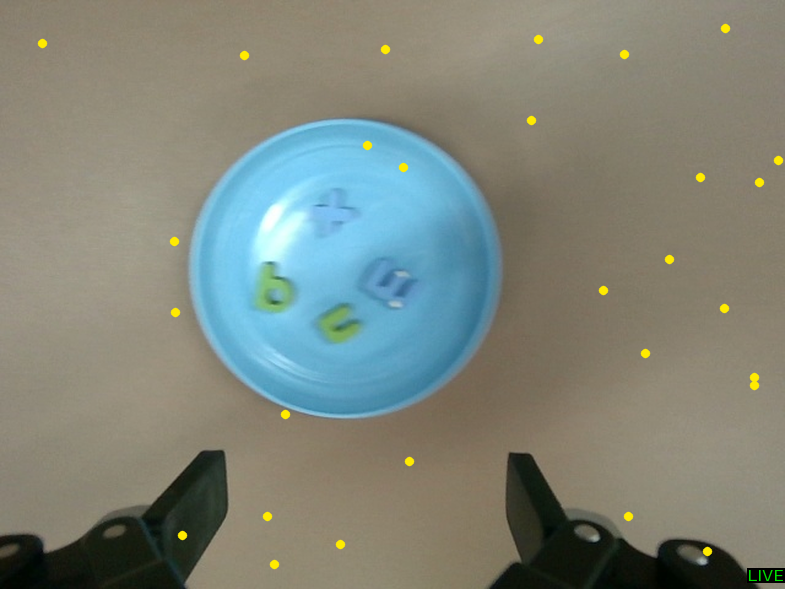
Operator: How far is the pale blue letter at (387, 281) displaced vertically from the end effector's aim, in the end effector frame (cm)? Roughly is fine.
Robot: up: 6
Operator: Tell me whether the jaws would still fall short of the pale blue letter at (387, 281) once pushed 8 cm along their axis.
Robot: Yes.
